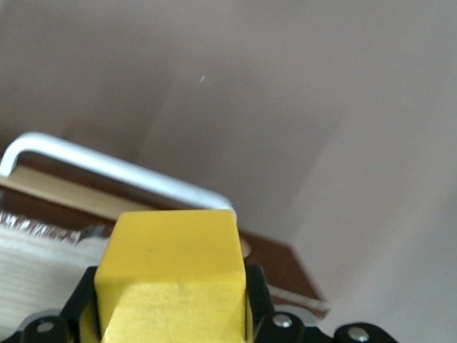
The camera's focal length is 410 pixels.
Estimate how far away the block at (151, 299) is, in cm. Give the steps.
Physical size ≈ 4.8 cm
Endpoints: (98, 299), (246, 299)
Apparent size = 246 - 98 = 148 px
Depth = focal length * physical size / apparent size = 410 * 4.8 / 148 = 13.3 cm
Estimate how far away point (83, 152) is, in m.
0.272
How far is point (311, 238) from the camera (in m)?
0.503
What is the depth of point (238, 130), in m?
0.437
